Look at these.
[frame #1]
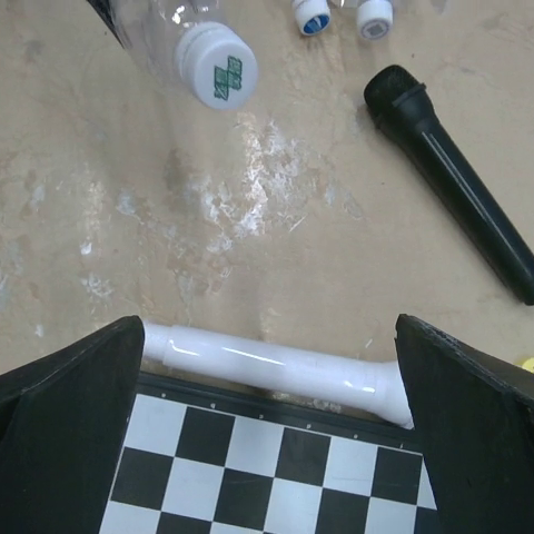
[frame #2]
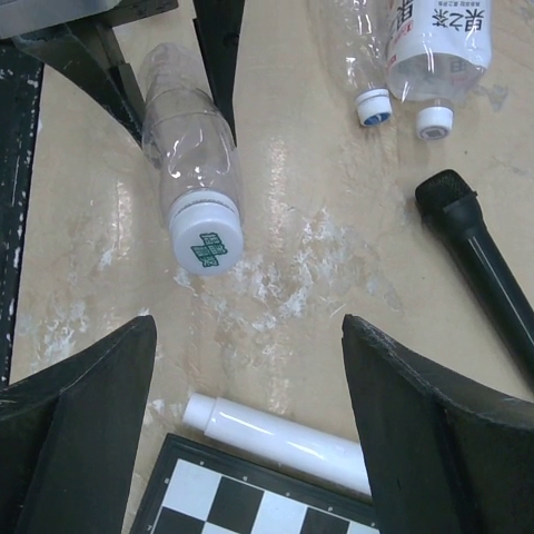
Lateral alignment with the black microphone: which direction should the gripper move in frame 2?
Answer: right
